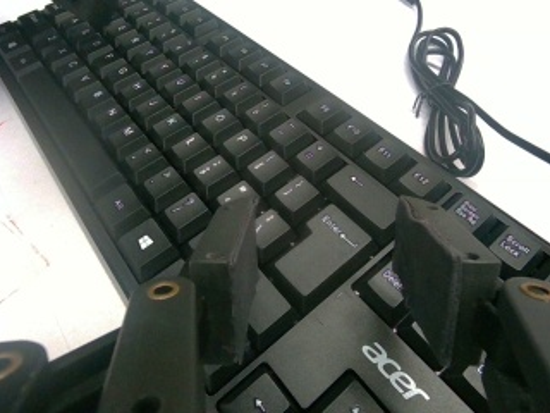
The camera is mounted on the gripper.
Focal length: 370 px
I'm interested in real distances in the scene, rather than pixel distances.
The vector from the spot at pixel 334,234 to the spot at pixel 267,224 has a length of 0.026 metres.
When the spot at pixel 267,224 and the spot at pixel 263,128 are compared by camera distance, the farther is the spot at pixel 263,128.
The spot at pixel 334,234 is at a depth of 0.136 metres.
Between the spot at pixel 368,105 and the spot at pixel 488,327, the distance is 0.162 metres.
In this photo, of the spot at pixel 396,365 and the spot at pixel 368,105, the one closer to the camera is the spot at pixel 396,365.
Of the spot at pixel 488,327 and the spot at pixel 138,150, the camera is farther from the spot at pixel 138,150.
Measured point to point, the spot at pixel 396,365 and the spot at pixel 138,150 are 0.138 metres apart.
